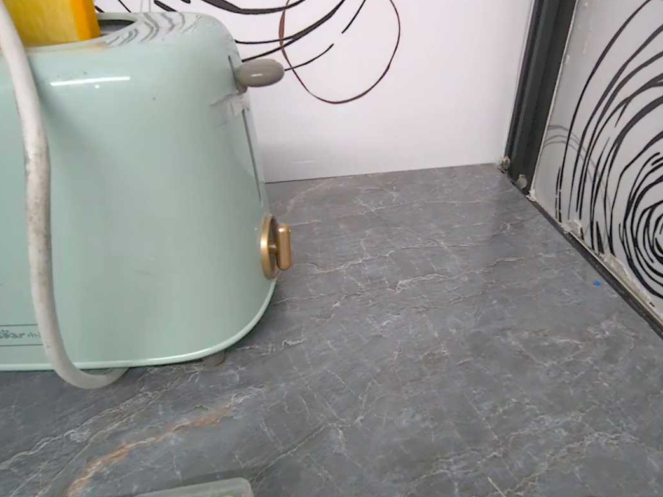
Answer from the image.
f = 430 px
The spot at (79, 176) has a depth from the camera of 19 centimeters.
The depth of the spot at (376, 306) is 30 centimeters.
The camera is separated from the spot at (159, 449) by 22 centimeters.
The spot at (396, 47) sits 46 centimeters from the camera.
